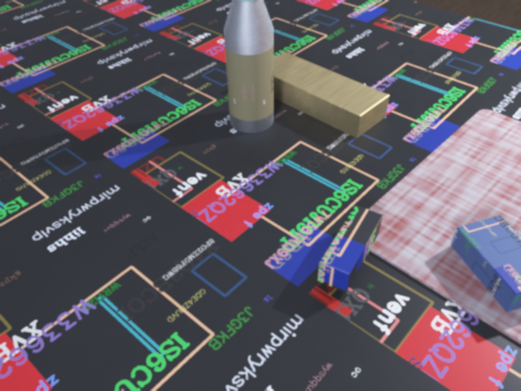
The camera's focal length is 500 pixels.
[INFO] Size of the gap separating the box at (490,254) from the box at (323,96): 6.2 in
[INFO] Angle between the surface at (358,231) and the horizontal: 0°
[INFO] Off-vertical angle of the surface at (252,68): 0°
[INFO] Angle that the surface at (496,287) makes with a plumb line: 0°
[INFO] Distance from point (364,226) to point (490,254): 3.6 in
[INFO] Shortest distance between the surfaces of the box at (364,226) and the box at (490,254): 2.2 in
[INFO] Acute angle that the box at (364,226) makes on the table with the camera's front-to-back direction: 31°
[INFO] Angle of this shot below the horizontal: 43°
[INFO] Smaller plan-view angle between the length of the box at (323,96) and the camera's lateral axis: 44°
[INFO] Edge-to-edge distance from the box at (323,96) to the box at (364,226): 4.9 in
